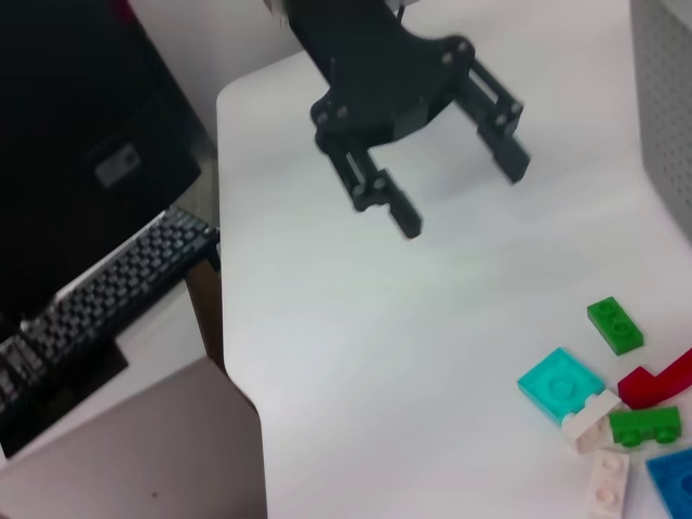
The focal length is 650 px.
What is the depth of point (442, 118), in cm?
56.1
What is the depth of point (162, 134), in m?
0.774
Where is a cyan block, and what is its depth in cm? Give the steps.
Location: (558, 384)
Edge pixels: (539, 363), (583, 407)
Span in pixels = sqrt((583 - 539)**2 + (407 - 363)**2) = 62 px
Physical span ~ 3.3 cm
Depth = focal length * physical span / span in pixels = 650 * 3.3 / 62 = 34.6 cm
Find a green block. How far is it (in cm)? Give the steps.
Location: (607, 314)
Edge pixels: (598, 303), (632, 348)
Span in pixels = sqrt((632 - 598)**2 + (348 - 303)**2) = 56 px
Physical span ~ 3.1 cm
Depth = focal length * physical span / span in pixels = 650 * 3.1 / 56 = 36.0 cm
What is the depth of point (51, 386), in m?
0.815
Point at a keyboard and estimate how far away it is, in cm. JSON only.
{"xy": [72, 329], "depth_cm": 84.6}
